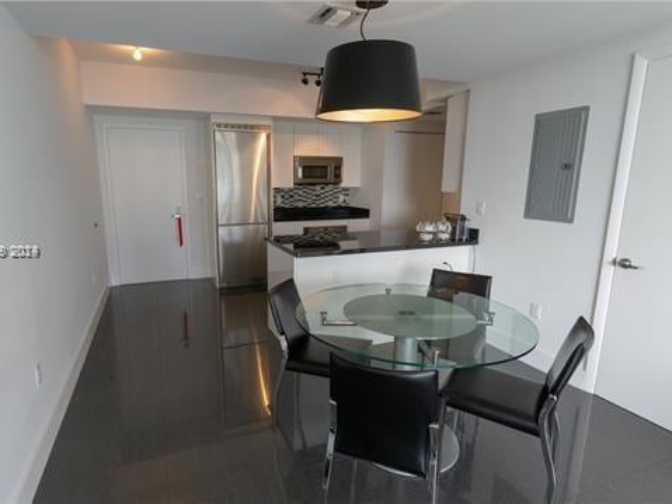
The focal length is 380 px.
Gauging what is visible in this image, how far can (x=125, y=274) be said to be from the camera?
16.1ft

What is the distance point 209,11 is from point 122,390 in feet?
7.85

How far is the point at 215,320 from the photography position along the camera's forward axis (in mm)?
3815

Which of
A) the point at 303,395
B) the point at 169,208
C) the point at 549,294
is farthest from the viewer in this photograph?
the point at 169,208

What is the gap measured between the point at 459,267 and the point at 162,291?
11.6 feet

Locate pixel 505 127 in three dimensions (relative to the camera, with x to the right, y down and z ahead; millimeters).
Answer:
(1362, -1017, 3294)

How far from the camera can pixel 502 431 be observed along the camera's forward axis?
234cm

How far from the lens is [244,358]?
303 cm

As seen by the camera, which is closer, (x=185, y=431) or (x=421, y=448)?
(x=421, y=448)

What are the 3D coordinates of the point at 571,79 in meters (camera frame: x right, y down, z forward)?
(1.58, -1.17, 2.80)

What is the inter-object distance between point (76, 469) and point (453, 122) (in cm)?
401

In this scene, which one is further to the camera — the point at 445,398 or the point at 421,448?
the point at 445,398

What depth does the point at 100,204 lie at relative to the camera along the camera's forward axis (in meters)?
4.43

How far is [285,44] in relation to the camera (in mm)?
2397

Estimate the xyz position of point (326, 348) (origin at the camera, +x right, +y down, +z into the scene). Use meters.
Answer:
(-0.07, 0.58, 2.29)

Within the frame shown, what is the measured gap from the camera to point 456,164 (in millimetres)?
3922

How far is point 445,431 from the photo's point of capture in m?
2.28

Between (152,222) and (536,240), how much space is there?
174 inches

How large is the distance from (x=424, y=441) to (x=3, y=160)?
221 cm

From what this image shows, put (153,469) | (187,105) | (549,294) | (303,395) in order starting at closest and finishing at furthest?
(153,469)
(303,395)
(549,294)
(187,105)

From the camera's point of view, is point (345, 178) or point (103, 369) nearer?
point (103, 369)

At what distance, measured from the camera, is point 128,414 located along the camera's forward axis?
2228mm

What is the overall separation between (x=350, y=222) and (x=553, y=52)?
122 inches
